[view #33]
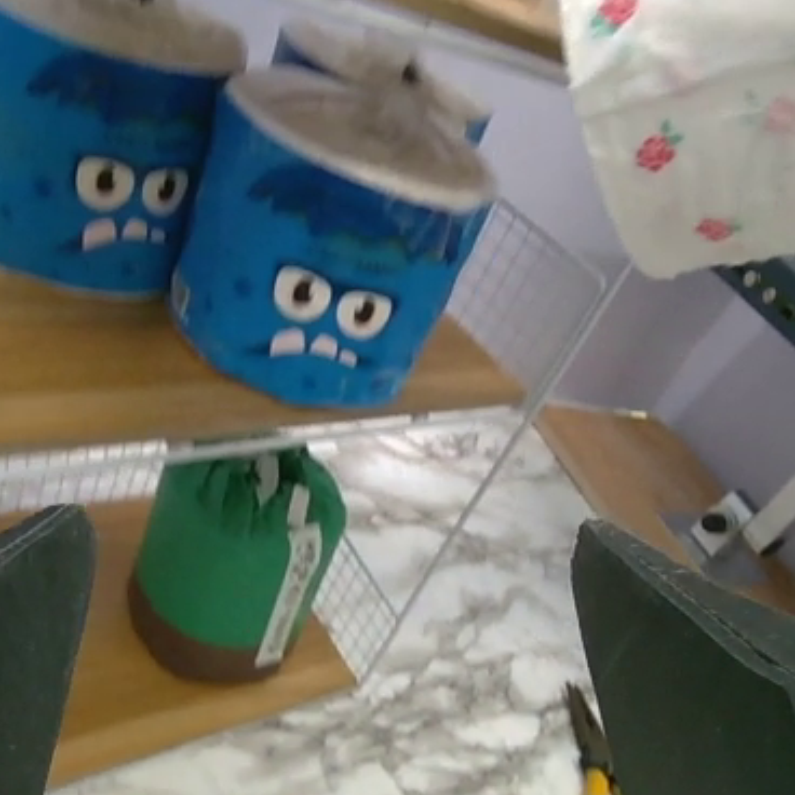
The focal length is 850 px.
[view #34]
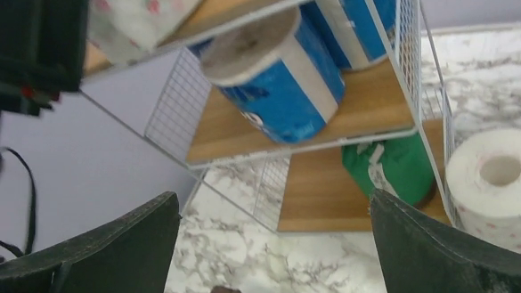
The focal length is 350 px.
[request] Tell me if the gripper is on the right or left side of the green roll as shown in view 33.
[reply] Right.
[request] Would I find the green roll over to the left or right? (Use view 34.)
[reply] Right.
